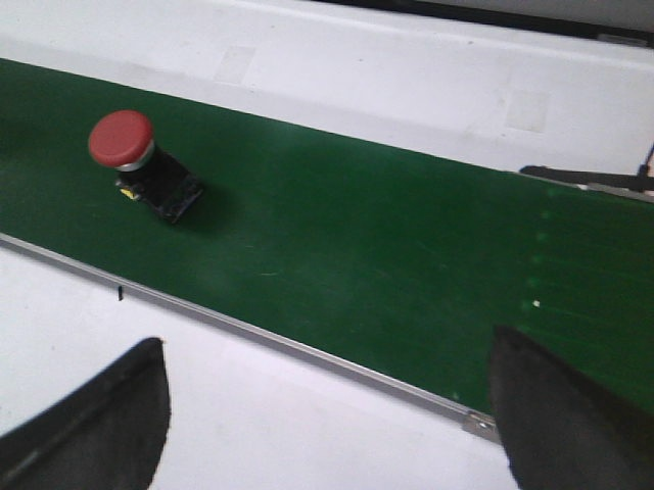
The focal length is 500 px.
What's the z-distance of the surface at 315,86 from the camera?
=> 47 centimetres
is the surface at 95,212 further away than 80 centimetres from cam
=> no
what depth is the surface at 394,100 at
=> 44 centimetres
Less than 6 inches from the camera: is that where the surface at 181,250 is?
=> no
